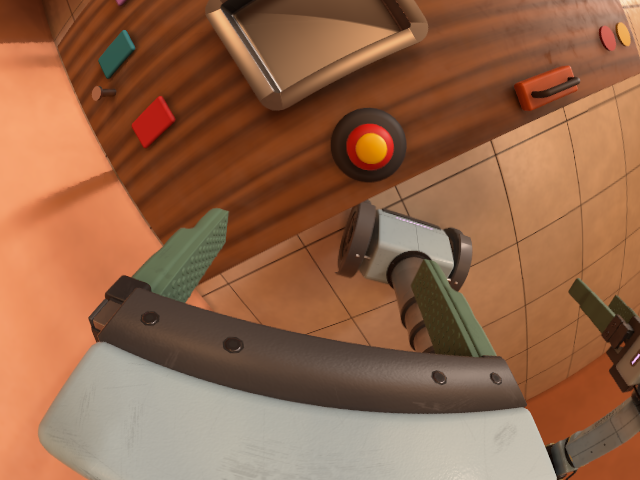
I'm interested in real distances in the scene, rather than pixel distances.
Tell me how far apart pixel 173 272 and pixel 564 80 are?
23.21 inches

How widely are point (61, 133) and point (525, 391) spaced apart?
4.244m

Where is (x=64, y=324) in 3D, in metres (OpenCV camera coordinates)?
(-1.067, 0.353, 0.783)

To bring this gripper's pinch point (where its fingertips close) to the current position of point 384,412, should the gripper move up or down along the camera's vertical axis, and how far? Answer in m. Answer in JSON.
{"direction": "down", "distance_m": 0.030}

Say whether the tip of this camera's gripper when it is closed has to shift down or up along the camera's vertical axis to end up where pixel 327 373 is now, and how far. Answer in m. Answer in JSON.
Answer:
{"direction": "down", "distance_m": 0.023}

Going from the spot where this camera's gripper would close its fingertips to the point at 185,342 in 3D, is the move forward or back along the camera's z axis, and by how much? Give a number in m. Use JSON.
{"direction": "back", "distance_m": 0.100}

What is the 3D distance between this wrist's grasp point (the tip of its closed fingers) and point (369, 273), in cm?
94.9

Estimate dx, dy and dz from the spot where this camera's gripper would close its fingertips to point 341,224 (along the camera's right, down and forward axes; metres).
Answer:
(0.105, -0.083, 1.241)

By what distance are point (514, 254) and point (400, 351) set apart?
68.34 inches

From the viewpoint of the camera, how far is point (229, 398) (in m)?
0.044

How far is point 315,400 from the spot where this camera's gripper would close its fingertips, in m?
0.107

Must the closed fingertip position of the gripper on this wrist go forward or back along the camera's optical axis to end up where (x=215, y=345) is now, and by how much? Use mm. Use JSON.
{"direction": "back", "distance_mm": 98}

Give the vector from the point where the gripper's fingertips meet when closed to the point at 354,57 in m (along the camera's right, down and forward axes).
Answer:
(0.043, -0.249, 0.164)

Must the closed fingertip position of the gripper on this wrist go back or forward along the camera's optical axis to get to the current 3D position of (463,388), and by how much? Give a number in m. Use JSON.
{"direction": "back", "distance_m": 0.095}

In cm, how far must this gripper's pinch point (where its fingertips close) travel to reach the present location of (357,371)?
9.8

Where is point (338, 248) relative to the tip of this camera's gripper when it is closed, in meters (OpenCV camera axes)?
(0.093, 0.038, 1.301)

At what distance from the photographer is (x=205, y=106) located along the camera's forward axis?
0.403 m

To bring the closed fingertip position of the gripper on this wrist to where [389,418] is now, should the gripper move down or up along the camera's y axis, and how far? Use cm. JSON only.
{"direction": "down", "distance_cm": 3.0}

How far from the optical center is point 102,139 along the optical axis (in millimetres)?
432

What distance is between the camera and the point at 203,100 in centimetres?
39.9
